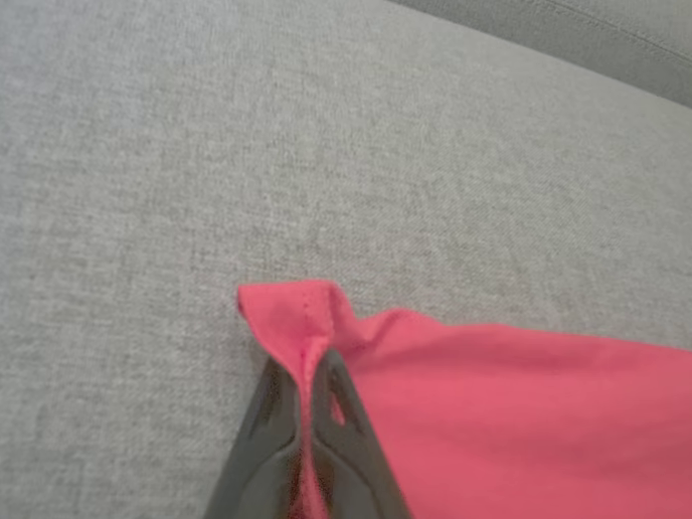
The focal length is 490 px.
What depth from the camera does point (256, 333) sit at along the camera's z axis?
0.09m

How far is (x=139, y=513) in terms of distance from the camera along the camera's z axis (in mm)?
78

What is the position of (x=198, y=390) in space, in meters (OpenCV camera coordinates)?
(-0.029, 0.026, 0.094)

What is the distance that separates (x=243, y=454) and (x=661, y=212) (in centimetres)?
18.6

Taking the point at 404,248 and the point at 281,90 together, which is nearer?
the point at 404,248

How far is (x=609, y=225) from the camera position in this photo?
0.17 metres

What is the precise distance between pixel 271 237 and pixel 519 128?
4.57 inches

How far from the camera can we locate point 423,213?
145 millimetres

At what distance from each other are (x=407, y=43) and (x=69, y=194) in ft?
0.48

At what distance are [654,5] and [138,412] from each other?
0.50m

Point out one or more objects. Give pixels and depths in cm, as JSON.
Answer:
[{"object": "red fabric", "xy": [303, 322], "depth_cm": 9.8}]

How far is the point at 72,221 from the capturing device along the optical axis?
105 mm

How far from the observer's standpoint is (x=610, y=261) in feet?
0.54

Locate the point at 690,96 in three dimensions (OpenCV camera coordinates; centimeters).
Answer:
(30.0, -14.2, 46.5)

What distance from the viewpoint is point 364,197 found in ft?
0.46

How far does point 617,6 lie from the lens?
0.41 metres

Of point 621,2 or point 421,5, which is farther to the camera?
point 621,2

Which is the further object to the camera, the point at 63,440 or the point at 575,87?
the point at 575,87
